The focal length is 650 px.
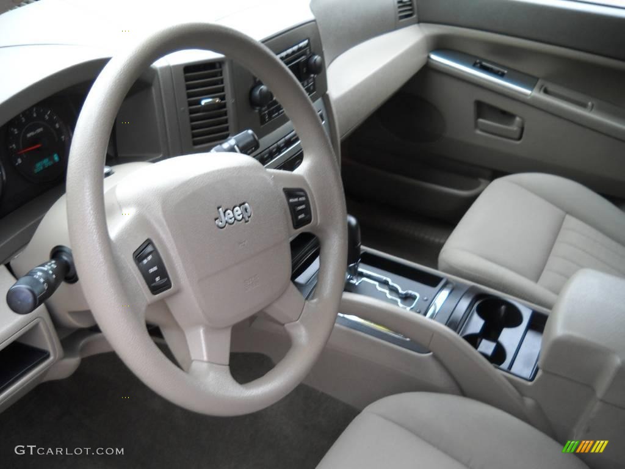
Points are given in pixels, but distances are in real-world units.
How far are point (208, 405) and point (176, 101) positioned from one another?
0.60m

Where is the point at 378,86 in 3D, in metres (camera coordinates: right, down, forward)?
(0.20, -0.44, 1.93)

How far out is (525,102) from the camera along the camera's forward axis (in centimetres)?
209

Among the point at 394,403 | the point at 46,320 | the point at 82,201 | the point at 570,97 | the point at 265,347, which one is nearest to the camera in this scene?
the point at 82,201

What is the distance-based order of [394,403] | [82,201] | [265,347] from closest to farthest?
[82,201], [394,403], [265,347]

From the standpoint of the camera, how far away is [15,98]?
933 mm

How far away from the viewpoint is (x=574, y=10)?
6.56ft

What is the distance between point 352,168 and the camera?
2.41m

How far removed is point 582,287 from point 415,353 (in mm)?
336

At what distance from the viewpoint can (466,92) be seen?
2174mm

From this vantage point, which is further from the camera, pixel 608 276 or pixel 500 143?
pixel 500 143

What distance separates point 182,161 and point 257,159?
494 mm

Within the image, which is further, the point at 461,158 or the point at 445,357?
the point at 461,158

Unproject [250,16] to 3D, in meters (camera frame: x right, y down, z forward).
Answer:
(-0.13, -0.47, 1.40)

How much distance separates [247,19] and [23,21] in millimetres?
445

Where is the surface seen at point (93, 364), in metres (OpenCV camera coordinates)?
(-0.60, 0.35, 1.76)

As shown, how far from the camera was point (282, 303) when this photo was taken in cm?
97

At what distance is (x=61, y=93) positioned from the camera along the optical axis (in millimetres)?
1118

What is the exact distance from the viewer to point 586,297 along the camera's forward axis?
45.1 inches

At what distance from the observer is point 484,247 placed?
5.11 ft

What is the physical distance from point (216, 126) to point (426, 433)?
2.27 ft

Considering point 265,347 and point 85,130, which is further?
point 265,347

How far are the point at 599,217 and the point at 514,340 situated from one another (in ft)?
1.88
